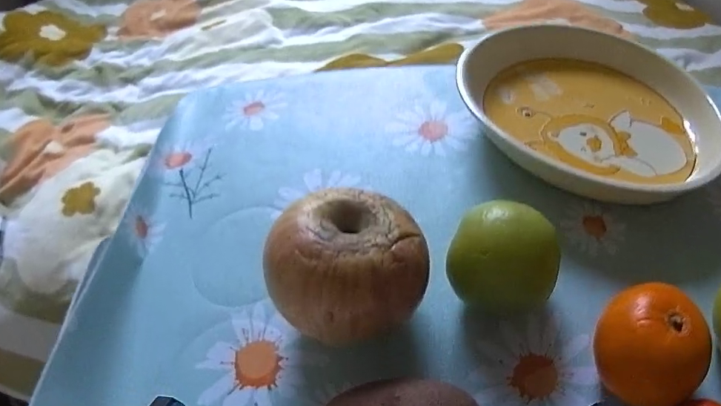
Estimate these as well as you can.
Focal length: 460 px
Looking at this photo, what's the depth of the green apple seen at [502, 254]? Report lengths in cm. That's 18.2 centimeters.
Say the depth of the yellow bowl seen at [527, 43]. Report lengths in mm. I'd estimate 325 millimeters.
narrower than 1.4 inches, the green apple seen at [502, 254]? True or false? False
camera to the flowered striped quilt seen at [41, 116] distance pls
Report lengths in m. Maybe 0.703 meters.
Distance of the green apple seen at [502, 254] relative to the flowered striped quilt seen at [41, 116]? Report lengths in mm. Roughly 971 millimeters.
